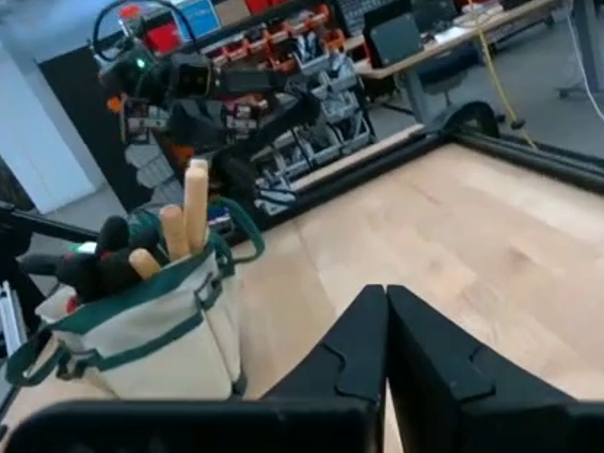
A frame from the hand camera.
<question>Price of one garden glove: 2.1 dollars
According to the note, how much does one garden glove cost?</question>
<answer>2.1 dollars</answer>
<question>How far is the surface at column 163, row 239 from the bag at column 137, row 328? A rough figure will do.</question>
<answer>7cm</answer>
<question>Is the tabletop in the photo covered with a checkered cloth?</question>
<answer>No, it's bare wood.</answer>
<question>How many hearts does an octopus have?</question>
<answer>An octopus has three hearts.</answer>
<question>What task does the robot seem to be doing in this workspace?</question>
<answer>Possibly handling tools in a bag</answer>
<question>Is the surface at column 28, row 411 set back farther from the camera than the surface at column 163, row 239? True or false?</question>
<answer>true</answer>
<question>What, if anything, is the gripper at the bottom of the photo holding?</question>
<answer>The gripper does not appear to be holding anything.</answer>
